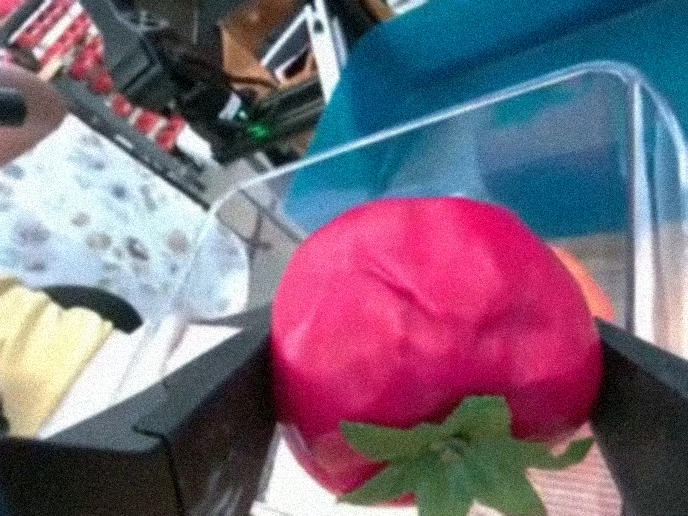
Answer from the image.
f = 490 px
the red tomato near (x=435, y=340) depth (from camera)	7.9 cm.
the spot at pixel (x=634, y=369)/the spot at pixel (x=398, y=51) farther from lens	The spot at pixel (x=398, y=51).
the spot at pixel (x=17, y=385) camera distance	54.5 cm.
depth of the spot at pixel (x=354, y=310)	8.5 cm.
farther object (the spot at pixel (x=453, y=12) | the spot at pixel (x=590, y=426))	The spot at pixel (x=453, y=12).
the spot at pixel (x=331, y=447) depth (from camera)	8.6 cm.
